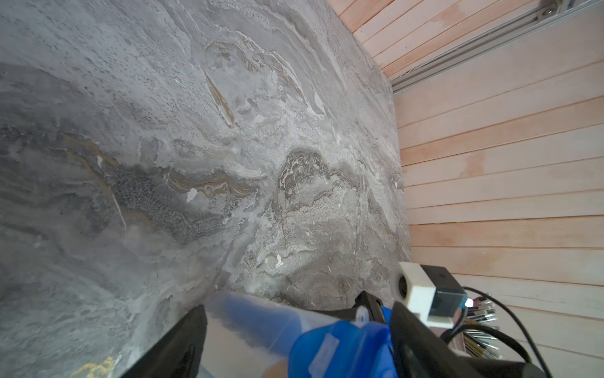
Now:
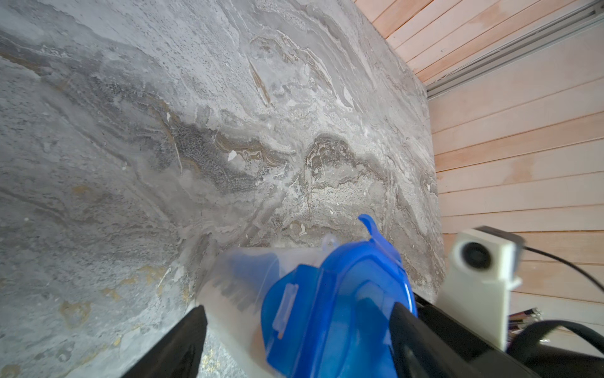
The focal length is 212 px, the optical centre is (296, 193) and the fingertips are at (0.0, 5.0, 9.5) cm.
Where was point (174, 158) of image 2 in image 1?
[114, 214]
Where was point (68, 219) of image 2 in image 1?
out of view
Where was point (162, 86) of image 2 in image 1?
[86, 120]
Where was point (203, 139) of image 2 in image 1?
[152, 181]
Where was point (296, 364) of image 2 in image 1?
out of view
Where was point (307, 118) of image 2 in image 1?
[277, 134]
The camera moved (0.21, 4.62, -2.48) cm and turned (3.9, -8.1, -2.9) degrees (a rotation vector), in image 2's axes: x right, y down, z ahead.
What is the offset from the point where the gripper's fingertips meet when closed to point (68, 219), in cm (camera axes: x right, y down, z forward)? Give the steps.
Same point in image 1: out of view, so can't triangulate
Depth ≈ 13.8 cm
Right of the camera = (x − centre x) × depth / focal length = (68 − 296) × 13.8 / 212 = -14.8 cm
Down from the camera = (y − centre y) × depth / focal length = (219 − 193) × 13.8 / 212 = 1.7 cm
From the fingertips = (right, down, depth) − fingertips = (-14.8, 1.7, 13.8) − (0.0, 5.0, 9.5) = (-14.8, -3.3, 4.3) cm
If I closed now, would that point be between the fingertips? no
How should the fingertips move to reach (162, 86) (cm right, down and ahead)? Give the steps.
Same point in image 1: (86, 120)
Lens distortion: small, but non-square pixels can throw off triangulation
Depth ≈ 18.5 cm
Right of the camera ≈ -11.7 cm
Down from the camera ≈ -8.8 cm
From the fingertips = (right, down, depth) − fingertips = (-11.7, -8.8, 18.5) − (0.0, 5.0, 9.5) = (-11.7, -13.8, 9.0) cm
If I closed now, would that point be between the fingertips? no
